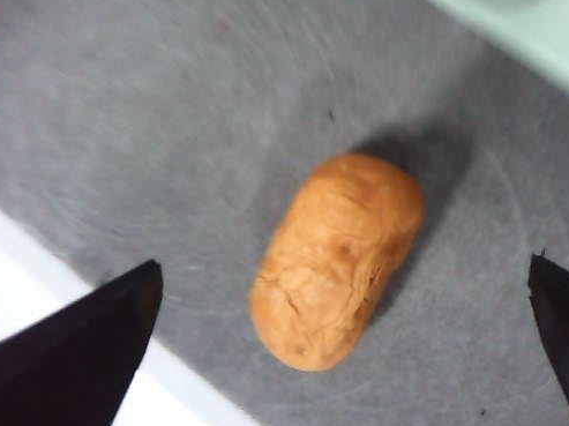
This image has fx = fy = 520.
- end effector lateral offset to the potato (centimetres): left: 0.4
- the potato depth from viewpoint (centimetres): 18.7
